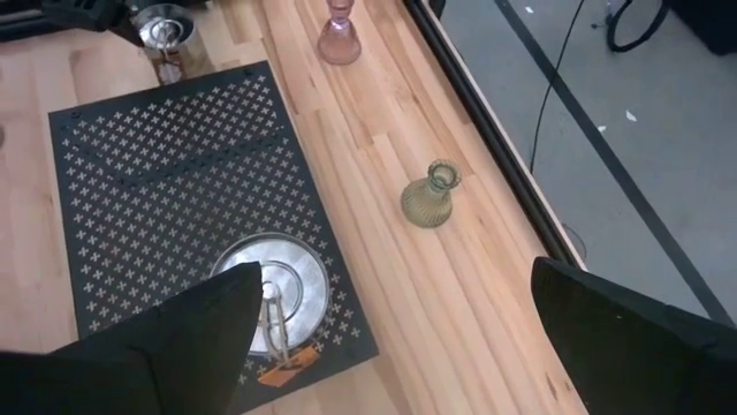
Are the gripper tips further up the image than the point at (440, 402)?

yes

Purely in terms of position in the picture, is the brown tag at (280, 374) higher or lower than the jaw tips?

lower

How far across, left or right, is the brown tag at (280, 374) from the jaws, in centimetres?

left by 6.3 centimetres

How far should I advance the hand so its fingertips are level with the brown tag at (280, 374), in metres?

approx. 0.083 metres

